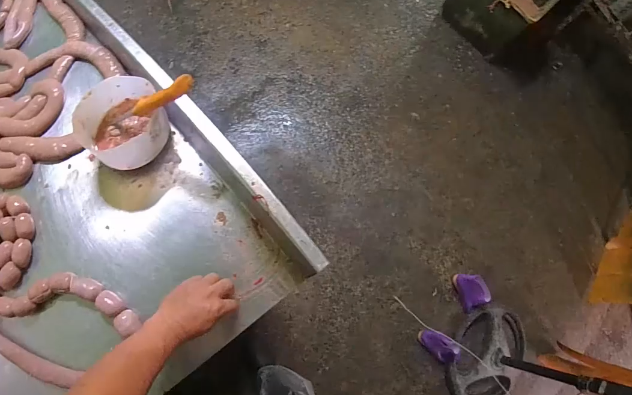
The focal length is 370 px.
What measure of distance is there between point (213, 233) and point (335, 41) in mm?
1488

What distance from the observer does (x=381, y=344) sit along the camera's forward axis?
1405mm

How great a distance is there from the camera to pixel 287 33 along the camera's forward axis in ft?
5.745

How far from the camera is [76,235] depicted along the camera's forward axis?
0.576 m

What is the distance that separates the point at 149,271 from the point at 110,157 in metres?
0.212

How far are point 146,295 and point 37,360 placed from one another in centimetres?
26.5

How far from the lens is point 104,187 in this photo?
610mm

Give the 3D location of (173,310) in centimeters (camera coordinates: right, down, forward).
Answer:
(-19.7, 15.4, 46.7)

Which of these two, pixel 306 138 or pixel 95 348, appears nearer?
pixel 95 348

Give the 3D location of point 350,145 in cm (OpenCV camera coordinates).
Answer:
(15.4, -23.4, 162.6)

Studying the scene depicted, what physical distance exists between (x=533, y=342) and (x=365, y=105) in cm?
138.4

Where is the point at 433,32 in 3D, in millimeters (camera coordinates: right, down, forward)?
(719, -1000, 1978)

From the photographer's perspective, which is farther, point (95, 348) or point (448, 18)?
point (448, 18)

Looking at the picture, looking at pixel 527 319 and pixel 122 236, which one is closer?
pixel 122 236

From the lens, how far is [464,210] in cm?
164.9

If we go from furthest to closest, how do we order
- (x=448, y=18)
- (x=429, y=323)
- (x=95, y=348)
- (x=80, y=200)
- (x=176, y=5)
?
(x=448, y=18), (x=176, y=5), (x=429, y=323), (x=80, y=200), (x=95, y=348)

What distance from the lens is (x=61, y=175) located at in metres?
0.603

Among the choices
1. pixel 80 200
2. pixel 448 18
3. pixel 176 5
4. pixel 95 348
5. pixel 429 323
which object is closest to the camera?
pixel 95 348

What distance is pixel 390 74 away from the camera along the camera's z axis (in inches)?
70.49

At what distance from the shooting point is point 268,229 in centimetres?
63.3

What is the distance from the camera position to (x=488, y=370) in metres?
1.373

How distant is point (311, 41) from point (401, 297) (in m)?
1.286

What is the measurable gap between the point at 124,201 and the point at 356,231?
3.421 feet
